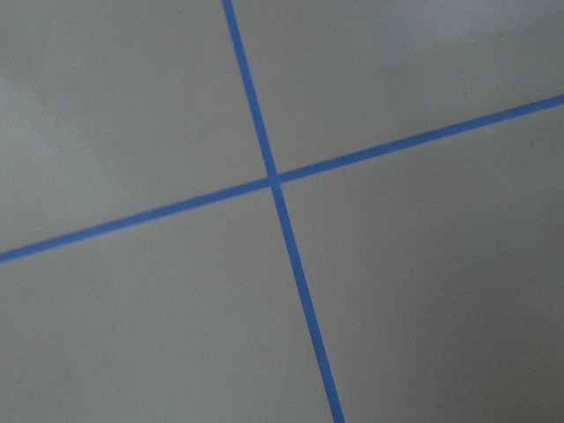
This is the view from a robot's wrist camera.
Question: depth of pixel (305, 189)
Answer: Roughly 16.1 in from the viewpoint.

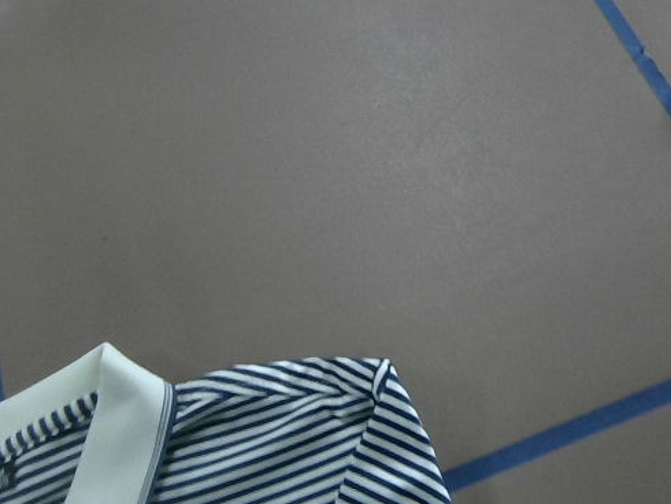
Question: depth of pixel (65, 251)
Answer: Roughly 14.5 in from the viewpoint.

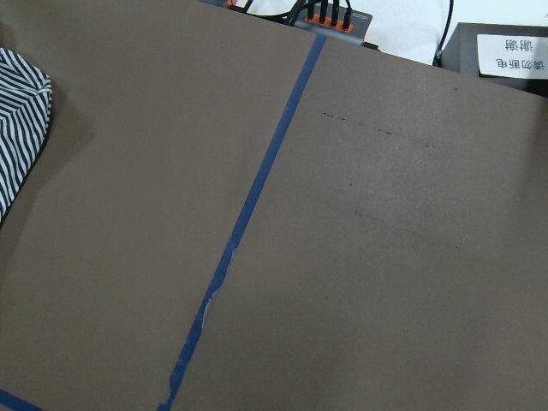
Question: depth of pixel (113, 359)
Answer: Roughly 12.7 in from the viewpoint.

